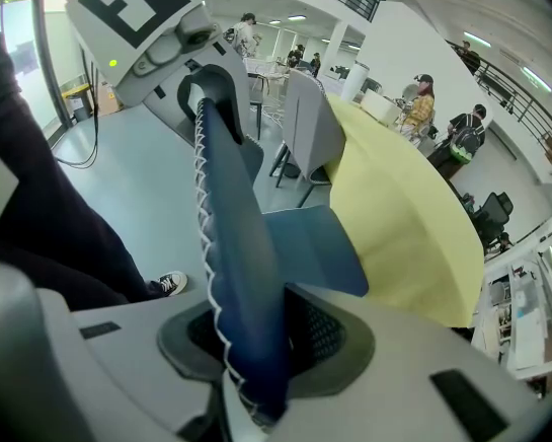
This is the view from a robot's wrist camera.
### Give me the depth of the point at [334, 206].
approximately 60.4 cm

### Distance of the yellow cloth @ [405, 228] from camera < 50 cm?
yes

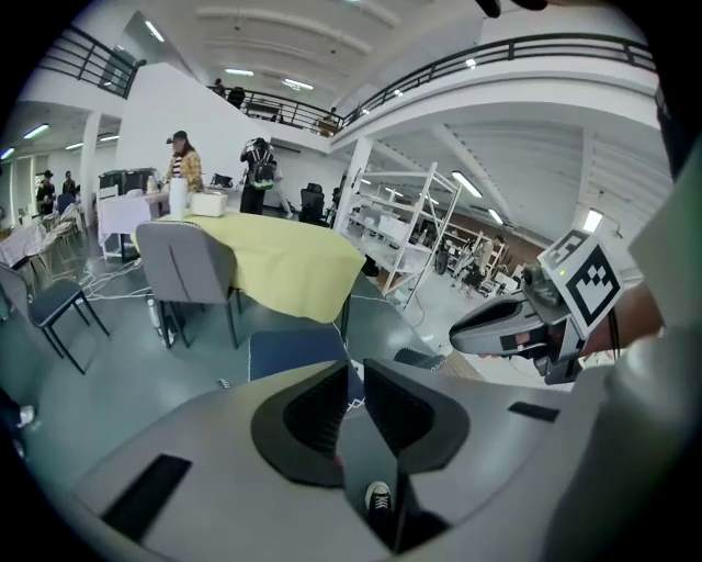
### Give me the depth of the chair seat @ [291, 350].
approximately 60.5 cm

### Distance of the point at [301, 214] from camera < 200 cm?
no

